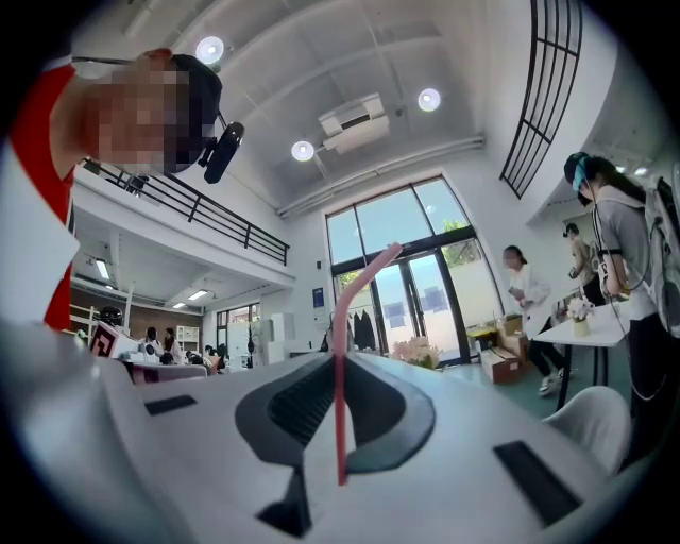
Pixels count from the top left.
farthest of point x=238, y=174 and point x=404, y=357 ... point x=238, y=174
point x=318, y=295 camera distance (centimetres) ... 358
point x=352, y=188 depth (centimetres) ... 392
